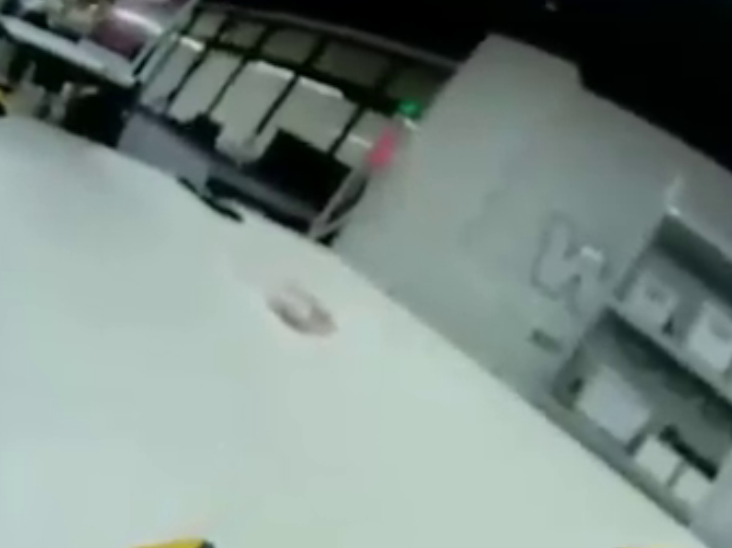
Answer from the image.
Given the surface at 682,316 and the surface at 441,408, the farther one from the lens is the surface at 682,316.
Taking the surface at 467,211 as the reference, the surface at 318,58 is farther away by 1.5 m.
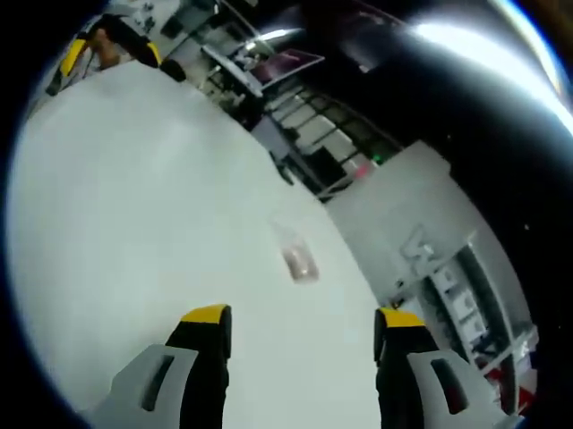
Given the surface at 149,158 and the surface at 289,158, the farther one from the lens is the surface at 289,158.
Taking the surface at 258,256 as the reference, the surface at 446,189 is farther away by 1.9 m.
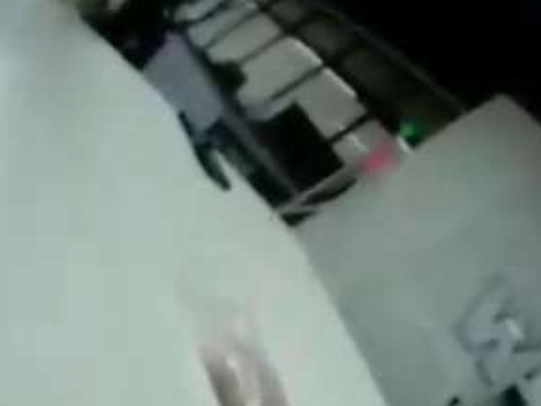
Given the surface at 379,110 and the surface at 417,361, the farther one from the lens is the surface at 379,110.
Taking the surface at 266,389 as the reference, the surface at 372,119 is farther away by 3.7 m.
